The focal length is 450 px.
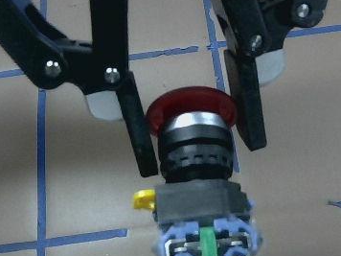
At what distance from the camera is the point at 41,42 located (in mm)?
143

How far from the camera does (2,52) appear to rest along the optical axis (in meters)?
0.612

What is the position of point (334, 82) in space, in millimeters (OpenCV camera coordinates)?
(205, -58, 547)

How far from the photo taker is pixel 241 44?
0.157 metres

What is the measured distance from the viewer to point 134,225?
49.7 centimetres

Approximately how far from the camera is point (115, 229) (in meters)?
0.498

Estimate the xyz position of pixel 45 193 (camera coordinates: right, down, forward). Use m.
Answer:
(-0.145, 0.076, 0.524)

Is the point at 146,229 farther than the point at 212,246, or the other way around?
the point at 146,229

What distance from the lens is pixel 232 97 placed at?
0.178 m

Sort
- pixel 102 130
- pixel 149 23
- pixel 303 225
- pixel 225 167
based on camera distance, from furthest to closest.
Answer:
pixel 149 23
pixel 102 130
pixel 303 225
pixel 225 167

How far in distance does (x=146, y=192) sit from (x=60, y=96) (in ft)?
1.459

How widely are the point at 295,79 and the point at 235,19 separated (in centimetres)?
42.6

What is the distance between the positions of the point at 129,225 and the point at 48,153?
0.444 feet

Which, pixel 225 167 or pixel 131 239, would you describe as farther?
pixel 131 239

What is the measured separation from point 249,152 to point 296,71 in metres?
0.127

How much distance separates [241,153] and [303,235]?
116mm

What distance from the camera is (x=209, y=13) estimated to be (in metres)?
0.607

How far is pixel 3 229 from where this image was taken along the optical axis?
0.511 m

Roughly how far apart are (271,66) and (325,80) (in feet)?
1.378

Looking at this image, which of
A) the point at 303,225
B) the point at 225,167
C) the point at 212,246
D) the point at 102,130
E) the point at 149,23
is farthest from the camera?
the point at 149,23

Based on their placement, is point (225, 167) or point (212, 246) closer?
point (212, 246)

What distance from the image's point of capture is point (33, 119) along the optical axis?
0.566 m

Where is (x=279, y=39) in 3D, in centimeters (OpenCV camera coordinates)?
(3.9, -3.1, 15.8)
